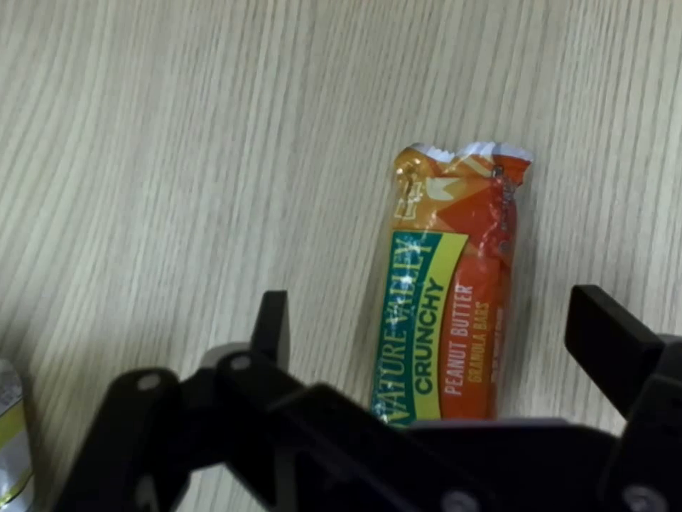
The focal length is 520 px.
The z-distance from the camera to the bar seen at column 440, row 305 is 16 cm.
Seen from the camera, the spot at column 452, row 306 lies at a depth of 16 cm.
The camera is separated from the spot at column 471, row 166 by 17 cm.
